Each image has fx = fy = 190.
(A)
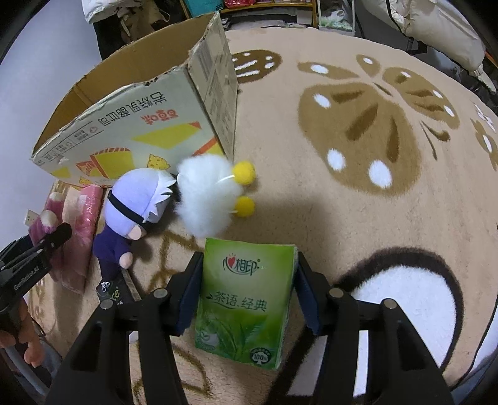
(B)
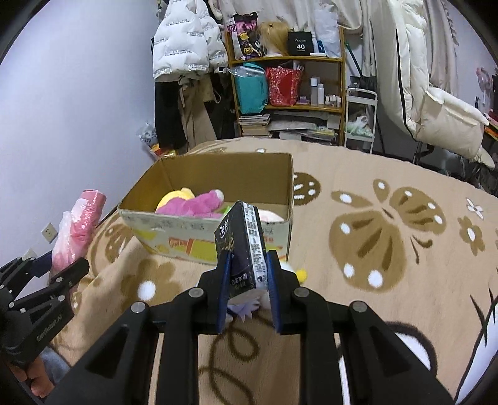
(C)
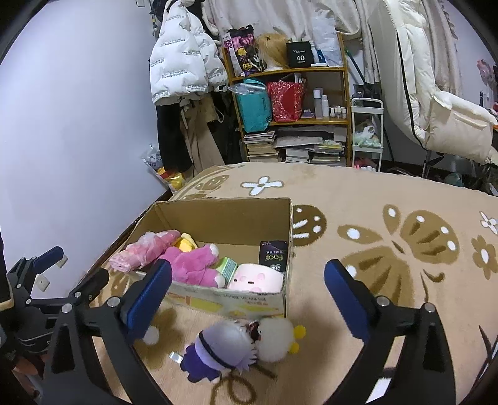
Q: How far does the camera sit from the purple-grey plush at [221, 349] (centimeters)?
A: 17.5 centimeters
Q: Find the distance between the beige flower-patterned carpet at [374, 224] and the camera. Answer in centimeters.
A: 32.5 centimeters
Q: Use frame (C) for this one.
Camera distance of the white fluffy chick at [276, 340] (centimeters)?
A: 18.1 centimeters
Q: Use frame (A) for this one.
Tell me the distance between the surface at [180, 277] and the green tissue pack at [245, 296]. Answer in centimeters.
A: 3.4 centimeters
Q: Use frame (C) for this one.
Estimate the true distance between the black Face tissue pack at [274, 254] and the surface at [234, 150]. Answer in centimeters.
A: 110.4 centimeters
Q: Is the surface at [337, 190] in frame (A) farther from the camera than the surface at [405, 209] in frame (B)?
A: no
